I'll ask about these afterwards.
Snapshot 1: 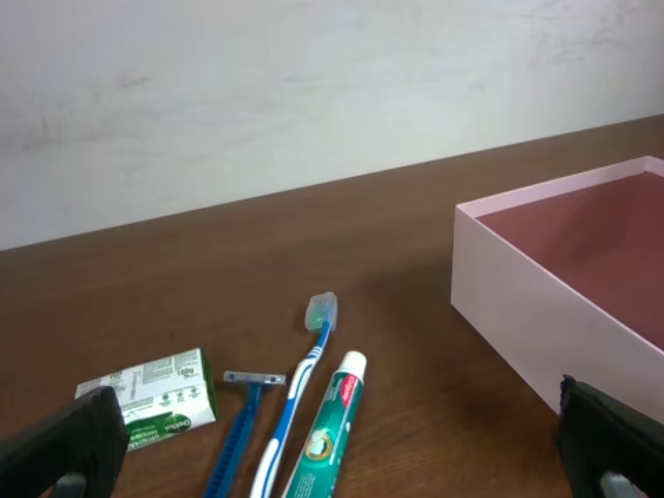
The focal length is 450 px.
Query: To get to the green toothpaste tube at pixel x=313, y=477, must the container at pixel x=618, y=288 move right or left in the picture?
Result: Left.
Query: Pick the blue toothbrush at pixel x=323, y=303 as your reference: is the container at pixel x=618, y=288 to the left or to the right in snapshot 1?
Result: Right.
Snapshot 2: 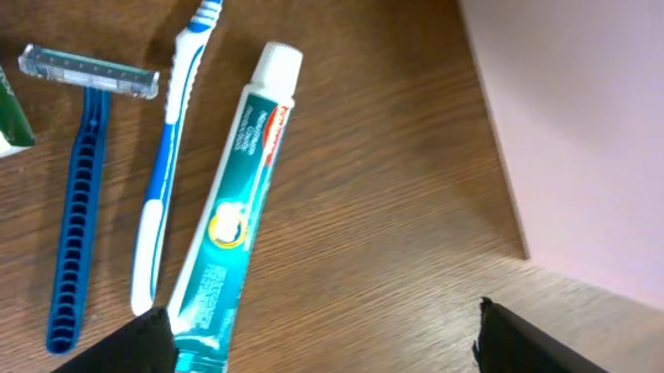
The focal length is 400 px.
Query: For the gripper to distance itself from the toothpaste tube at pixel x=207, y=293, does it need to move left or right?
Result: Right.
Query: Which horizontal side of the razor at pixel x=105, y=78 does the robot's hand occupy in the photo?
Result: Right.
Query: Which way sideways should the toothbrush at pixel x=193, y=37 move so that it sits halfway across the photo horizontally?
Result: Right.
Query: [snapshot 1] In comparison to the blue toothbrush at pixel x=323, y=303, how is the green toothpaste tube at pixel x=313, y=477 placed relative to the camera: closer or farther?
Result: Closer.
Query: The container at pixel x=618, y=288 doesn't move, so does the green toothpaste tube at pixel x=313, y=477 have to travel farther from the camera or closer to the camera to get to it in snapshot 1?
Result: Farther.
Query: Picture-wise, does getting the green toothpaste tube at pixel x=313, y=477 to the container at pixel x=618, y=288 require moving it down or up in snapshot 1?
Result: Up.
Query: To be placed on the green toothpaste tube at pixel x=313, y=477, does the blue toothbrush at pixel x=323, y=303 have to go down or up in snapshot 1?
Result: Down.
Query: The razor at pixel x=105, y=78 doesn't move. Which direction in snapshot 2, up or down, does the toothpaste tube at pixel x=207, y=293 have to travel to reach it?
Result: Up.
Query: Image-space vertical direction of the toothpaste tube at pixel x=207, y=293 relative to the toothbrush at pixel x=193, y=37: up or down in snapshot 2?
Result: Down.
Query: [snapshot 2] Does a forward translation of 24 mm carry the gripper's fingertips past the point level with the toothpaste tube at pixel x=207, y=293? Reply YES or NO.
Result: NO.
